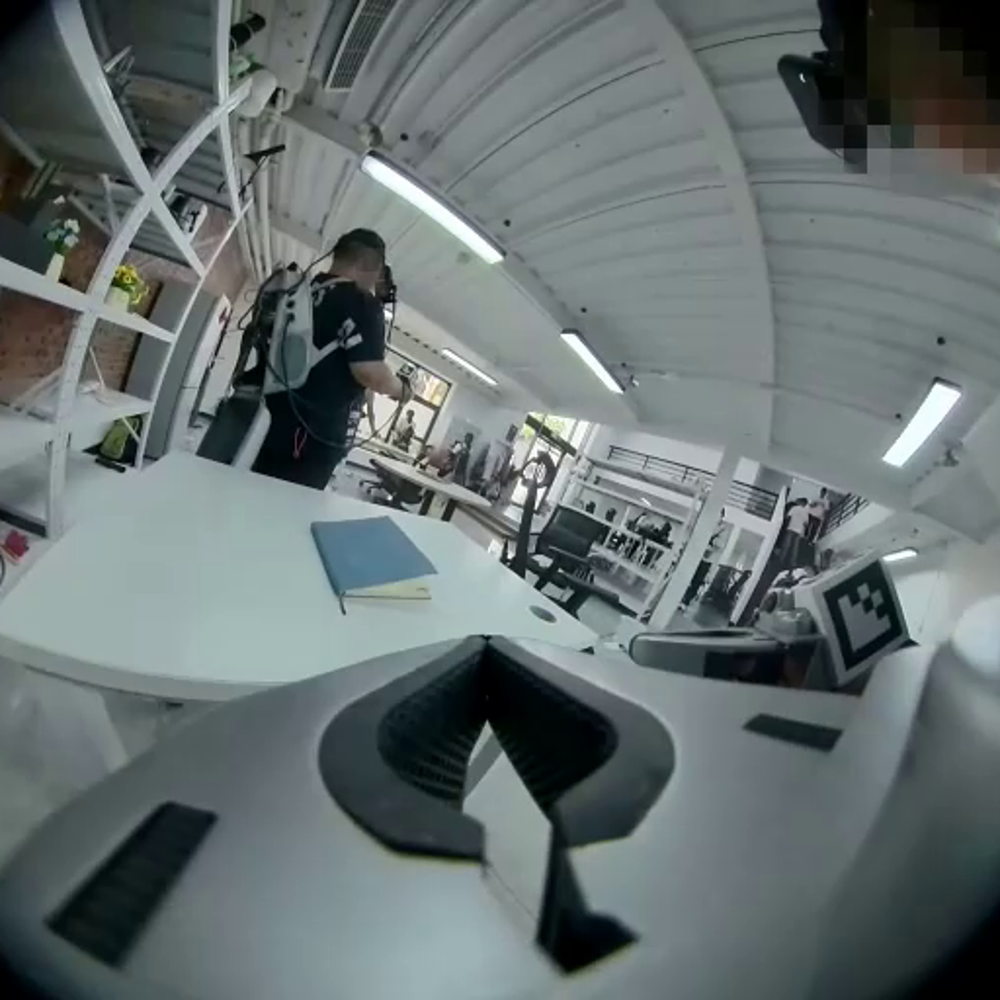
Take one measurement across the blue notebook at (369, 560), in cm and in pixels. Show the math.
Real size ≈ 14.9 cm
Opposite edges: (325, 566), (422, 553)
Size in pixels = √((422 − 325)² + (566 − 553)²) = 98 px
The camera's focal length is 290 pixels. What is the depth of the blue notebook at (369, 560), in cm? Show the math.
Distance from the camera = focal length × real size ÷ size in pixels = 290 × 14.9 ÷ 98 = 44.1 cm
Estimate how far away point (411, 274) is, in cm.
308.5
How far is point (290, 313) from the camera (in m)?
0.767
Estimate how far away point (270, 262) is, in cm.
298.6
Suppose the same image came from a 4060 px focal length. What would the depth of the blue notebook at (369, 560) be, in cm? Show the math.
Distance from the camera = focal length × real size ÷ size in pixels = 4060 × 14.9 ÷ 98 = 617.3 cm
